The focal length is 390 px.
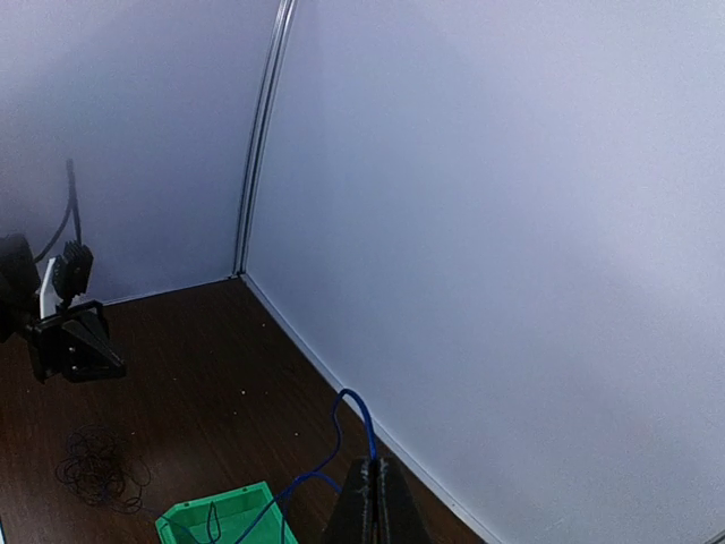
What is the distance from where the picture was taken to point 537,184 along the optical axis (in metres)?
0.452

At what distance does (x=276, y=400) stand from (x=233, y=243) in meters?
0.488

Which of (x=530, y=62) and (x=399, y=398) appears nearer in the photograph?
(x=530, y=62)

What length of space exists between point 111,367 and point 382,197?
0.489m

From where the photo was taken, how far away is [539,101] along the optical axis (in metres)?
0.423

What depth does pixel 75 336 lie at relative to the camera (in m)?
0.288

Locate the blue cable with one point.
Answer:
(367, 417)

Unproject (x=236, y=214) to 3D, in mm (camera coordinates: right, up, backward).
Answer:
(-351, 146, -977)

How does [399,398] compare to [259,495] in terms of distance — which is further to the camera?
[399,398]

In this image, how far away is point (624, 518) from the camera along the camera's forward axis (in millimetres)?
397

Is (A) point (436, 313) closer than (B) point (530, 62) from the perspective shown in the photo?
No

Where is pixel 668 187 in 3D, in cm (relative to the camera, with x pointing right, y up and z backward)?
(33.7, 9.2, -33.2)

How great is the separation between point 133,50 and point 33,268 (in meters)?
0.510

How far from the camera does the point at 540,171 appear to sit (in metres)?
0.445

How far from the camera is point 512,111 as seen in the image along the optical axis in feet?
1.489

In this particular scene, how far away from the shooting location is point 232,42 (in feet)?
2.312

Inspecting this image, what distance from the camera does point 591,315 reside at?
1.397 ft

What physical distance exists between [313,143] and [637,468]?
80.8 cm
